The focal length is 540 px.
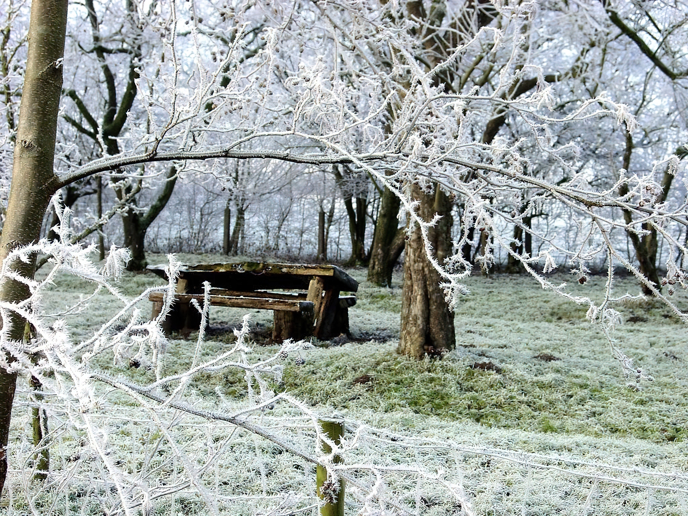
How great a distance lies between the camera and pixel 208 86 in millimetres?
1714

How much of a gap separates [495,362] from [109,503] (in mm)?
4531

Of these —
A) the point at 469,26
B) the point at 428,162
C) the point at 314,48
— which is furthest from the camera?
the point at 469,26

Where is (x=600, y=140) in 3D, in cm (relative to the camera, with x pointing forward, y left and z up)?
(1597, -760, 348)

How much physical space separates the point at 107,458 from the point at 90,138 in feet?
57.5

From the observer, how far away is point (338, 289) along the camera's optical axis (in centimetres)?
742

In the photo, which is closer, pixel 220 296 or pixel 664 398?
pixel 664 398

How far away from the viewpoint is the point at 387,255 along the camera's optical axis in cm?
1307

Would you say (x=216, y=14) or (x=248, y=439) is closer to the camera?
(x=248, y=439)

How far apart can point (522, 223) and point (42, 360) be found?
1.58 meters

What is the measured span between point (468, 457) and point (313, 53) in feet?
22.0

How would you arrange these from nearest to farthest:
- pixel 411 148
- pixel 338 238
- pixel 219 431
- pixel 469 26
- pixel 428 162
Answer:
1. pixel 428 162
2. pixel 411 148
3. pixel 219 431
4. pixel 469 26
5. pixel 338 238

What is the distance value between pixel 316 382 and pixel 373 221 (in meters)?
17.5

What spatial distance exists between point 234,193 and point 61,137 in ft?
18.4

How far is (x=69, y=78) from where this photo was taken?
14102mm

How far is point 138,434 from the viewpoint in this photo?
11.9ft

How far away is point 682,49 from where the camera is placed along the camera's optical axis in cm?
923

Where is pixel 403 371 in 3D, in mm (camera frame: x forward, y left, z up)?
(5539, -609, -1165)

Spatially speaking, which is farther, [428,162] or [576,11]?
[576,11]

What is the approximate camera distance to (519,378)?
553 cm

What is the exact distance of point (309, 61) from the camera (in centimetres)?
829

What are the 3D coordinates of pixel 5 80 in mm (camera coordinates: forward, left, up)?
(3828, 2403, 1263)

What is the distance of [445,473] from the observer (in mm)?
1767
